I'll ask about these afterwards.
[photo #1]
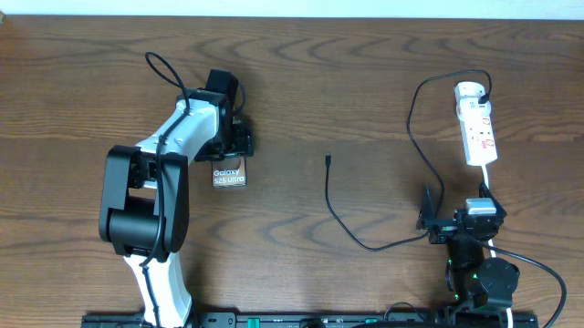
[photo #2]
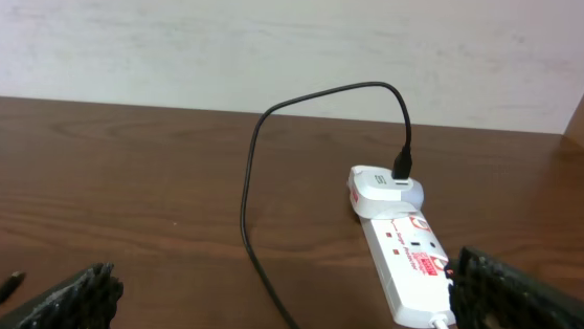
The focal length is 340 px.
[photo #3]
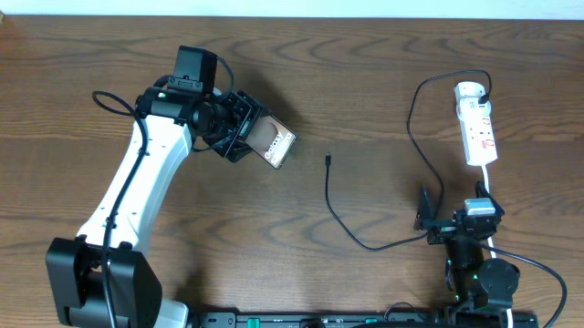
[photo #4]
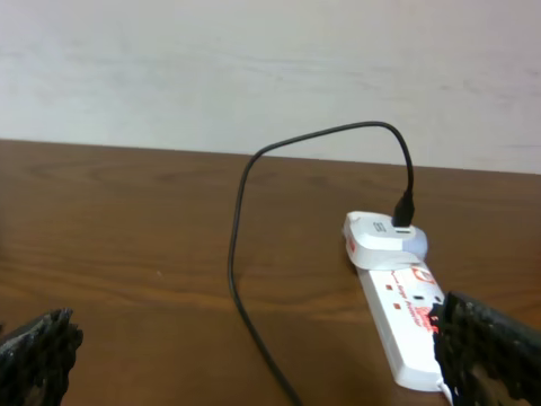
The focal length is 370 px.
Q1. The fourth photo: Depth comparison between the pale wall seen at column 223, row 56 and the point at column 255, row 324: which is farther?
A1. the pale wall seen at column 223, row 56

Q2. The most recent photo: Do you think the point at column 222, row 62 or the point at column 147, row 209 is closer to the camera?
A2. the point at column 147, row 209

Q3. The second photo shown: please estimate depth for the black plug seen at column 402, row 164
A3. about 34.5 cm

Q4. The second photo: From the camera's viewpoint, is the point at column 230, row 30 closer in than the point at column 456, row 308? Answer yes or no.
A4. no

